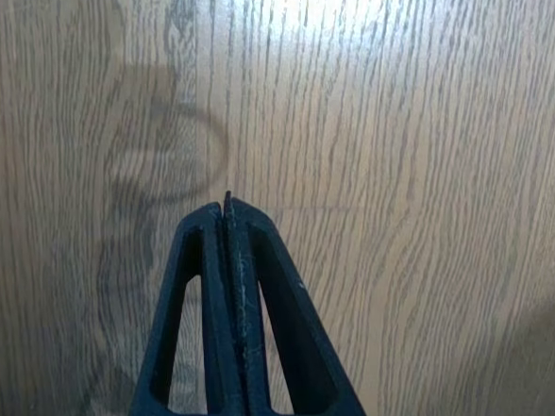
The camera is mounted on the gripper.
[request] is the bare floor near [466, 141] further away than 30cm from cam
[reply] Yep
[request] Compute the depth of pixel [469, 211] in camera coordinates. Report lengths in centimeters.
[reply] It's 49.1cm away.
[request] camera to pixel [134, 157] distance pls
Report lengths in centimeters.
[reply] I'd estimate 44.1cm.
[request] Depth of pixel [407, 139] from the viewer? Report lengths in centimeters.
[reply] Somewhere near 46.6cm.
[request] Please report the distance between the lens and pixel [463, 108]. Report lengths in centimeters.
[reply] Pixel [463, 108] sits about 46.5cm away.
